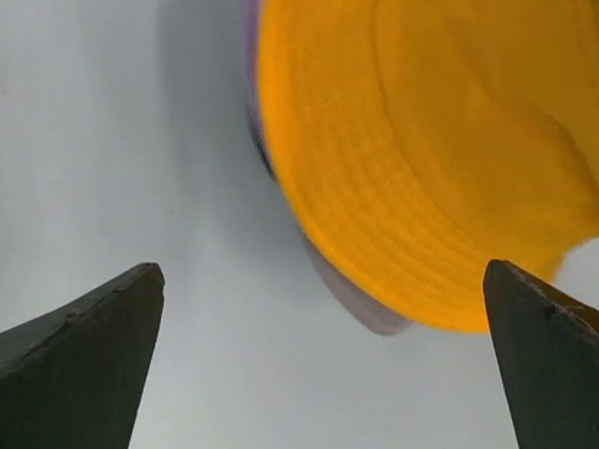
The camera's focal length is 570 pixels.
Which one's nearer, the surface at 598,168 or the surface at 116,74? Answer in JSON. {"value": "surface at 598,168"}
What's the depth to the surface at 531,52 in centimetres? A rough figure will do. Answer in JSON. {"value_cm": 16}
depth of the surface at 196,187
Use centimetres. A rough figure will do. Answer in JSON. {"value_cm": 34}
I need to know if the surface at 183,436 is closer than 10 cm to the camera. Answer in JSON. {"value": false}
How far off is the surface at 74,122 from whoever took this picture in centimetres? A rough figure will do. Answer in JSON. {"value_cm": 31}
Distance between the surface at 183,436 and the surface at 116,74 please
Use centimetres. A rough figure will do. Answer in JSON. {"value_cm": 21}
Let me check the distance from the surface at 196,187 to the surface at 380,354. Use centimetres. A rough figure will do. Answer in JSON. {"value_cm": 17}
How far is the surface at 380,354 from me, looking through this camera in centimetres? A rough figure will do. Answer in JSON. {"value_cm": 39}
